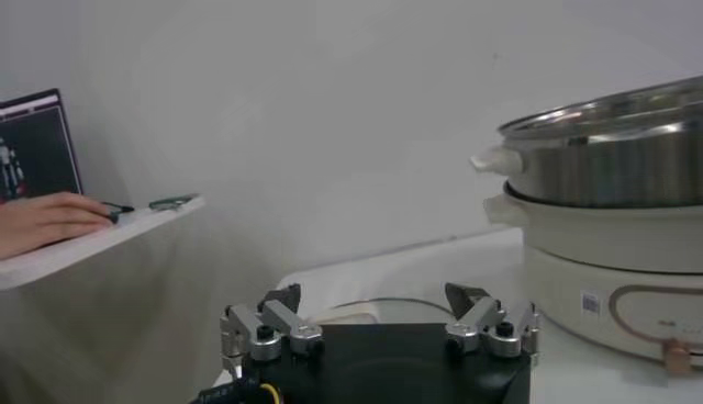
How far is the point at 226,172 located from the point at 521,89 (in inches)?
23.11

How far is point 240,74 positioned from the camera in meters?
0.684

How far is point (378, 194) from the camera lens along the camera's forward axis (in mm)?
720

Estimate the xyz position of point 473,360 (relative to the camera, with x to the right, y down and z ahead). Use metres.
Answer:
(0.048, 0.063, 0.146)

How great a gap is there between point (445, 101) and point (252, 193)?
16.54 inches

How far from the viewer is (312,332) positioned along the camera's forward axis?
16.1 cm

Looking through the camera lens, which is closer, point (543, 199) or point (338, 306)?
point (543, 199)

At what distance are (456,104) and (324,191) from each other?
0.301 metres

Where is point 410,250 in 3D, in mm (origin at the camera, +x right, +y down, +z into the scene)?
(110, 90, 722)

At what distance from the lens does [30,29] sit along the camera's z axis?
690 mm

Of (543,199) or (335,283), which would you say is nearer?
(543,199)

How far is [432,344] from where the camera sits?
160 mm

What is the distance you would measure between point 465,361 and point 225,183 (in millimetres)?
676

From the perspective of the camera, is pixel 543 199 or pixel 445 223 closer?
pixel 543 199

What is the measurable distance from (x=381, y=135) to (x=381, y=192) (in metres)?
0.112

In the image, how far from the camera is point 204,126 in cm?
71.3

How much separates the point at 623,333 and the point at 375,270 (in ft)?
1.346

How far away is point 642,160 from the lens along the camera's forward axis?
0.879 feet

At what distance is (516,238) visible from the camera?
2.137ft

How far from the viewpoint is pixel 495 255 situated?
1.994 ft

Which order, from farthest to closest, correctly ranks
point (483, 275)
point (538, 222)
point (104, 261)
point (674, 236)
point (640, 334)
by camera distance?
point (104, 261) > point (483, 275) > point (538, 222) > point (640, 334) > point (674, 236)

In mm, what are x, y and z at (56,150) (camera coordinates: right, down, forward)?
(-556, -101, 664)

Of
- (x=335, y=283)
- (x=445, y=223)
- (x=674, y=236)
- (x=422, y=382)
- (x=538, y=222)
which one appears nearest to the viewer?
(x=422, y=382)
